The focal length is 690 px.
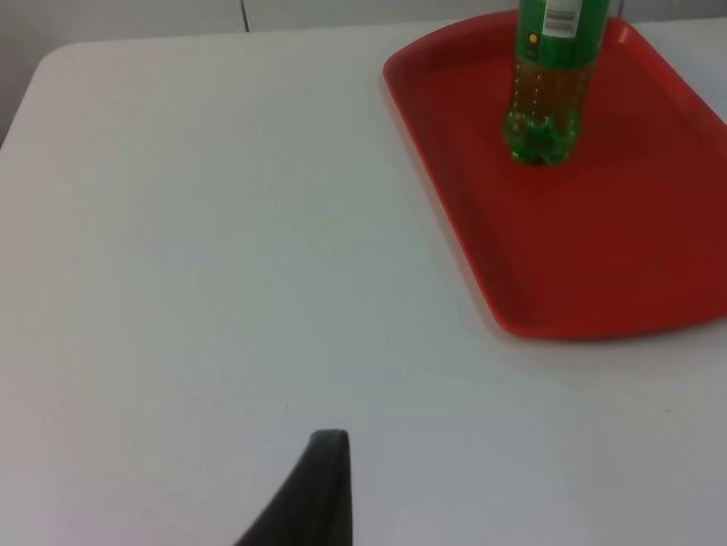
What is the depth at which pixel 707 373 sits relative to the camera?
1.483 feet

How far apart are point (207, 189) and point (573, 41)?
1.004 feet

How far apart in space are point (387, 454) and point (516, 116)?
0.980 ft

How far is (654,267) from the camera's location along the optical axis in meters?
0.510

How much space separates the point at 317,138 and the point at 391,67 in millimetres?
103

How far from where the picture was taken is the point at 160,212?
0.567m

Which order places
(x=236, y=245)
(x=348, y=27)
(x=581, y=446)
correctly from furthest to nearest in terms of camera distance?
(x=348, y=27) → (x=236, y=245) → (x=581, y=446)

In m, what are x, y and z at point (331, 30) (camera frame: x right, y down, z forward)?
(-0.039, -0.269, 0.738)

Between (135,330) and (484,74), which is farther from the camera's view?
(484,74)

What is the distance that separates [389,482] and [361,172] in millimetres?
279

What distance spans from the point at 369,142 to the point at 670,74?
0.945ft

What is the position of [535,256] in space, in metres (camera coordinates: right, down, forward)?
(0.125, -0.022, 0.521)

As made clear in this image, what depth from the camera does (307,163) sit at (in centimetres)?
60.1

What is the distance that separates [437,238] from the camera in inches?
21.17

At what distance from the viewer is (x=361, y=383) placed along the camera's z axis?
0.455 metres

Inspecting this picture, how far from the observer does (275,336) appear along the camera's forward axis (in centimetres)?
48.3

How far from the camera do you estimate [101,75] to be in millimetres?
696

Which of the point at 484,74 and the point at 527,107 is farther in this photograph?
the point at 484,74

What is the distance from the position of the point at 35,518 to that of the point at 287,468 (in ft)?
0.479

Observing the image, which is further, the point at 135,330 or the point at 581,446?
the point at 135,330

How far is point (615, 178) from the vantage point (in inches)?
22.61

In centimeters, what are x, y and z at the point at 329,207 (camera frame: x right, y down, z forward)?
(-3.1, -6.3, 56.4)

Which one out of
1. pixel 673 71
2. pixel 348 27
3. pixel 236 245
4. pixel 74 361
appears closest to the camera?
pixel 74 361
